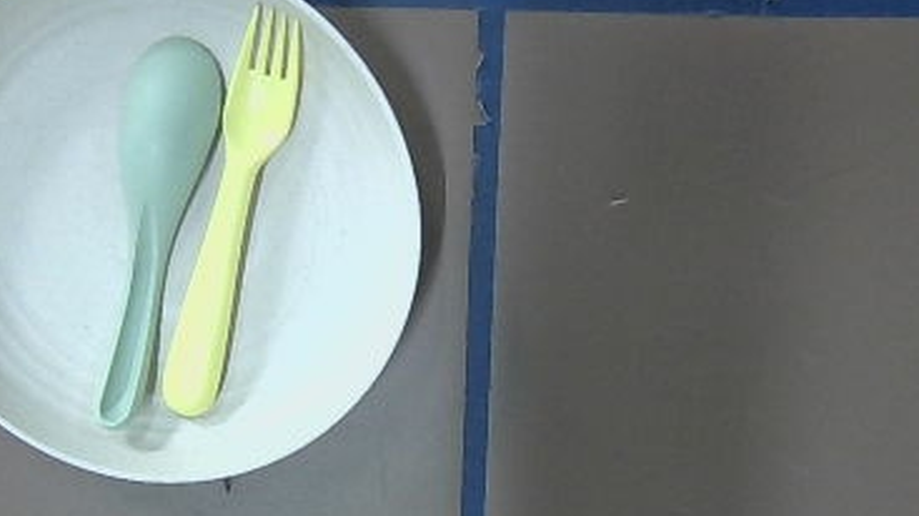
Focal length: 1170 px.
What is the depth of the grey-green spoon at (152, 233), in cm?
45.0
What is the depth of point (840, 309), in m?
0.453
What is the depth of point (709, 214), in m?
0.445
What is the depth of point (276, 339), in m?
0.467
